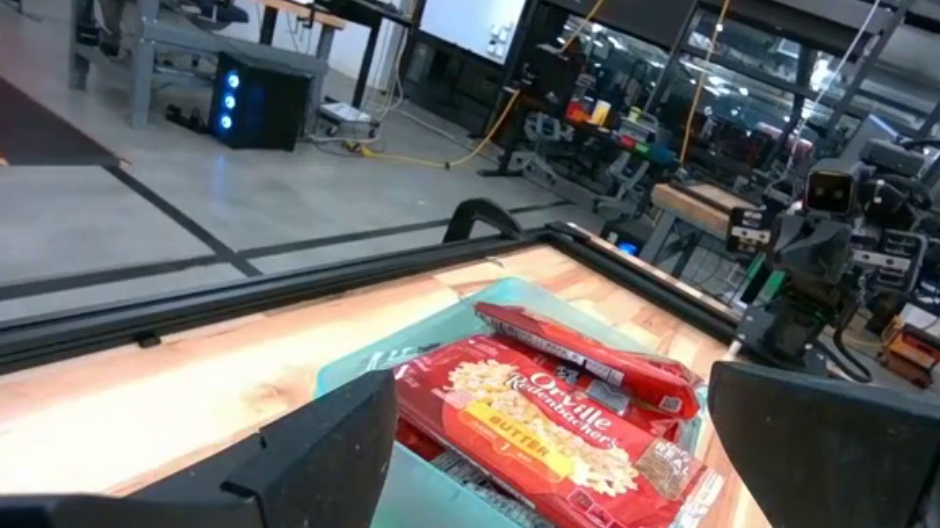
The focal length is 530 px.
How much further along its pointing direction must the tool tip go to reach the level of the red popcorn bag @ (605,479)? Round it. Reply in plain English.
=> Looking down the gripper's axis, the fingertips are behind the red popcorn bag @ (605,479) by 11 cm.
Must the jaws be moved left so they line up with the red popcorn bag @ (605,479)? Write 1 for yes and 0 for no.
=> 0
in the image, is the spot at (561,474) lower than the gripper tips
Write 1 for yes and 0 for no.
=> 1.
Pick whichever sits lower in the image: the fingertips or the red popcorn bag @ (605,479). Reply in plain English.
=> In the image, the red popcorn bag @ (605,479) appears lower than the fingertips.
